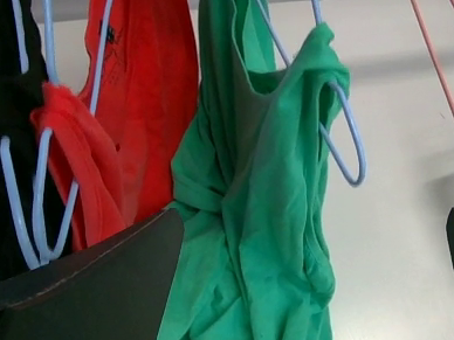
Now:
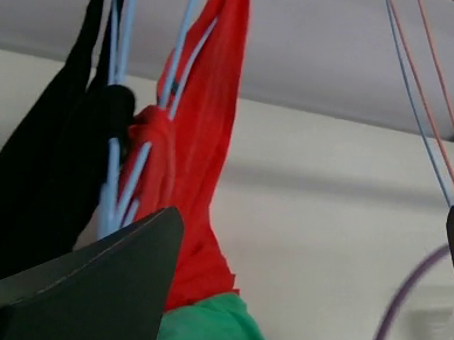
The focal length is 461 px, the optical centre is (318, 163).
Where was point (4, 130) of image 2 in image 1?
out of view
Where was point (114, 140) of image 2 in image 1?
[4, 139]
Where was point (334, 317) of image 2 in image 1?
[356, 206]
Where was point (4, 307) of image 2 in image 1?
on the gripper
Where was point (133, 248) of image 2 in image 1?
on the gripper
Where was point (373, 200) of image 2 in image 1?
[375, 78]
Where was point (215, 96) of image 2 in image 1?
[164, 23]
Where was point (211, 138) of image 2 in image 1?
[177, 68]
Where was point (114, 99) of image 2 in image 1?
out of view
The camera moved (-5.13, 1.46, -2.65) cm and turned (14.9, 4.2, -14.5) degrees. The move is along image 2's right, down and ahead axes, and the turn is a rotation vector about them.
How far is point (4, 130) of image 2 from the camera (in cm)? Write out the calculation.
Match in image 1: out of view, so can't triangulate
Depth ≈ 58.2 cm
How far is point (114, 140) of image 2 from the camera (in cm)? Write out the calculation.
Match in image 1: (4, 139)
Lens distortion: small
Corrected for the turn = (4, 139) rotated by (-14.9, -4.2, 14.5) degrees = (-45, 173)
Parallax in x = -45 − 114 = -159 px
Pixels from centre = -45 − 318 = -363 px
Depth = (focal length × move right − pixels from centre × move ahead) / parallax = (461 × (-5.13) − (-363) × (-2.65)) / (-159) = (-2364.93 − 961.95) / (-159) = -3326.88 / (-159) = 20.9 cm
